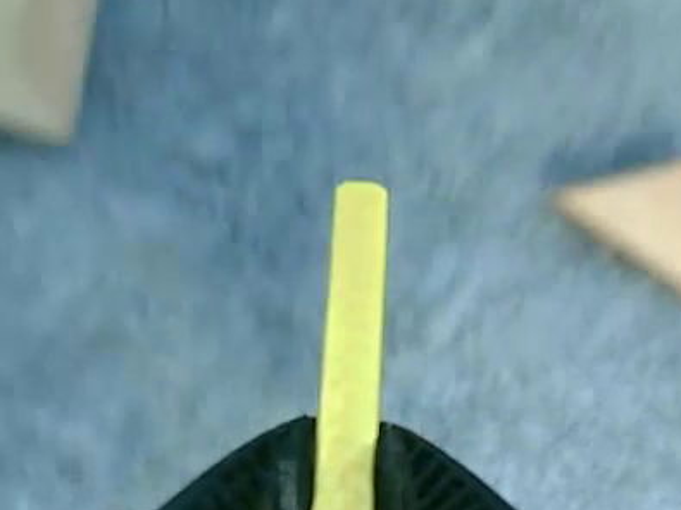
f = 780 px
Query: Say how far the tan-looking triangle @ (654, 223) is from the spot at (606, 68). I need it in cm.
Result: 3.5 cm
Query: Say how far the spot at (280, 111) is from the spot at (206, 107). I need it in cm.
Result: 1.5 cm
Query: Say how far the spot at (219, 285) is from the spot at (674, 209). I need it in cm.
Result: 10.1 cm
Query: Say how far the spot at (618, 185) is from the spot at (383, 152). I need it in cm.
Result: 5.1 cm
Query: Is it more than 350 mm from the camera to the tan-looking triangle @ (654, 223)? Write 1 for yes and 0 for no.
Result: 0
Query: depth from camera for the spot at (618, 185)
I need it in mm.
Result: 164 mm
